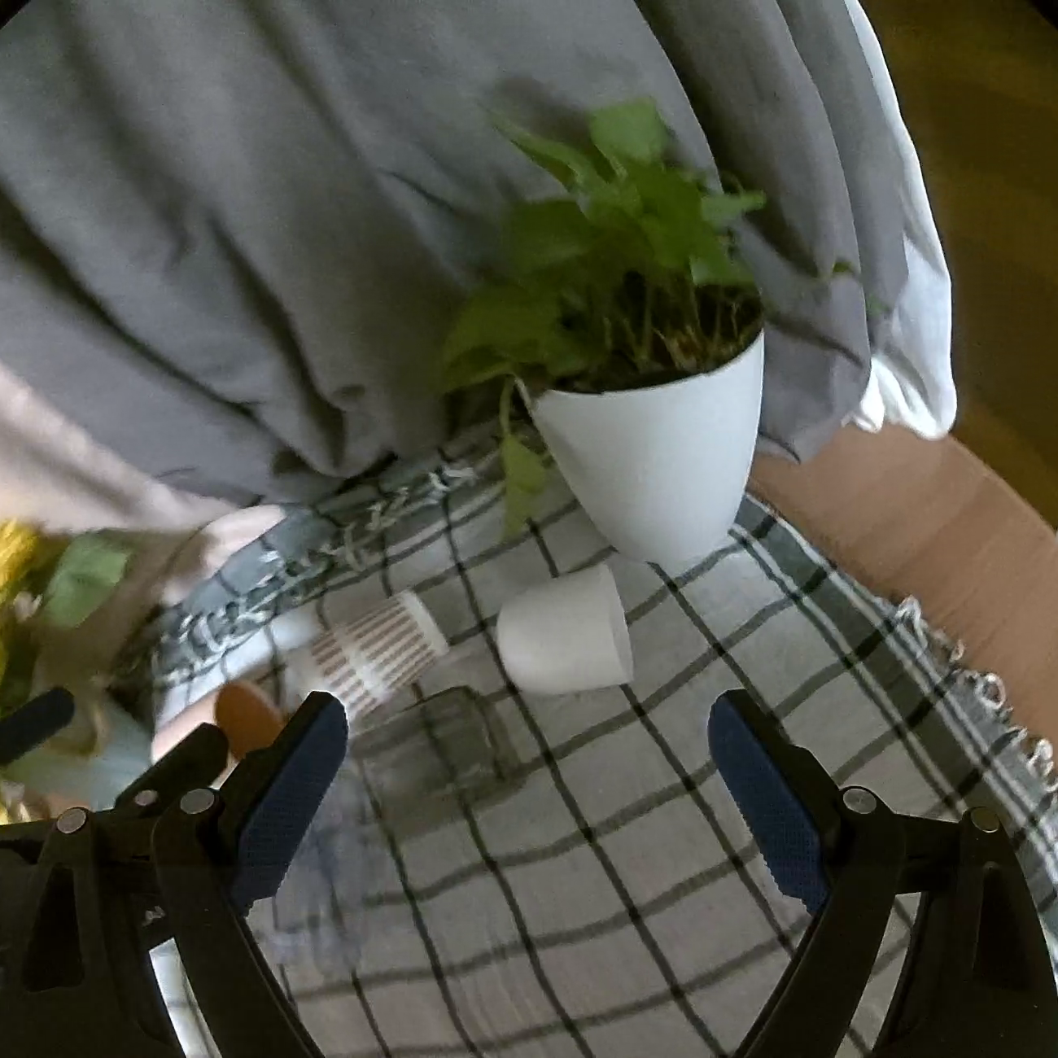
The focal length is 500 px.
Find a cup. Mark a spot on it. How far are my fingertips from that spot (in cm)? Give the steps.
Where the fingertips would meet: pixel (528, 695), depth: about 12.9 cm
Cup: pixel (561, 637), depth: about 25.2 cm
Forward = object depth - fingertip depth = 25.2 - 12.9 = 12.3 cm
Right of the fingertips: about 1.8 cm
Down from the fingertips: about 0.4 cm
Total distance = sqrt(forward^2 + right^2 + down^2) = sqrt(12.3^2 + 1.8^2 + 0.4^2) = 12.4 cm
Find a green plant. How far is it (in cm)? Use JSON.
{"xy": [625, 284], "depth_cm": 22.3}
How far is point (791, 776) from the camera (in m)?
0.073
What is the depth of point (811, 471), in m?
0.330
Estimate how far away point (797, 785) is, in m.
0.070
